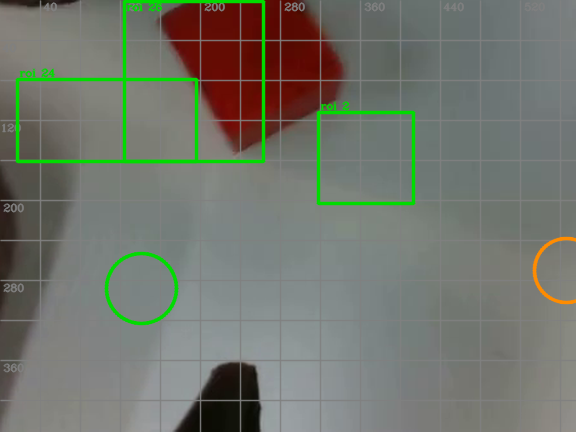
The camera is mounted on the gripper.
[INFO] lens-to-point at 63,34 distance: 32.5 centimetres
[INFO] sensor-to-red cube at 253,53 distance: 27.6 centimetres
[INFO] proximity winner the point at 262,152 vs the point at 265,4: The point at 265,4
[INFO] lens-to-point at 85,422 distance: 31.3 centimetres
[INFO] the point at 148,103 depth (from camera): 32.2 centimetres
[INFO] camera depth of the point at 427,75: 32.2 centimetres
